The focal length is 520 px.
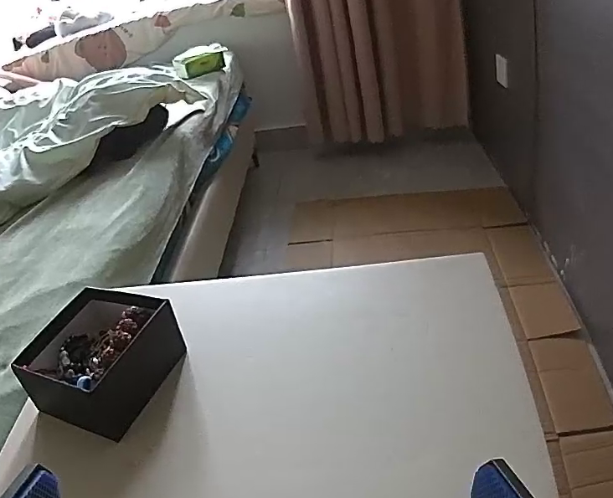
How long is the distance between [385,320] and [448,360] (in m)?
0.07

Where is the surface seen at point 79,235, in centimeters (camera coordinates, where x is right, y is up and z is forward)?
(-33.0, 2.7, 70.4)

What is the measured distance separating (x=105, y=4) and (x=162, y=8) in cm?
67.6

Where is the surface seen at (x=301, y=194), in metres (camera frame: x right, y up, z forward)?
(-0.014, 0.179, 1.682)

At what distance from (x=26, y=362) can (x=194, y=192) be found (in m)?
0.76

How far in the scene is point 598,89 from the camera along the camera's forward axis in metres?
0.82

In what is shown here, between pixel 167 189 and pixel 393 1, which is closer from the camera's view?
pixel 167 189

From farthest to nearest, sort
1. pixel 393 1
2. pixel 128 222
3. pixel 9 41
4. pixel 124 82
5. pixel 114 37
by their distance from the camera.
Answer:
pixel 9 41 → pixel 114 37 → pixel 393 1 → pixel 124 82 → pixel 128 222

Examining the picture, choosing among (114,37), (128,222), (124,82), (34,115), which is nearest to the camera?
(128,222)

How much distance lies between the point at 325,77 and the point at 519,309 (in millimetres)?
1074

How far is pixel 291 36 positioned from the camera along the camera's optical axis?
5.851 ft

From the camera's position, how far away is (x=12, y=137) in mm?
1215

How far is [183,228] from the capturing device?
1020 mm

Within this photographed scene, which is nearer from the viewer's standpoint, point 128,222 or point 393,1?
point 128,222

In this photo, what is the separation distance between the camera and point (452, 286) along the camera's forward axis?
0.47 metres

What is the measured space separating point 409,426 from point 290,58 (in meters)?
1.71

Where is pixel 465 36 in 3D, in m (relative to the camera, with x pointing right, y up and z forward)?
(0.579, 0.783, 1.699)

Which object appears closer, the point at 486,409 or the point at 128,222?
the point at 486,409

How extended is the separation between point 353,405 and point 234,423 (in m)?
0.09

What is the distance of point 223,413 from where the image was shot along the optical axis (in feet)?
1.26

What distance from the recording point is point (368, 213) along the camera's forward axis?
152.0 cm

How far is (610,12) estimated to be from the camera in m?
0.70

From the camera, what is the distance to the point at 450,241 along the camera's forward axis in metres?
1.34
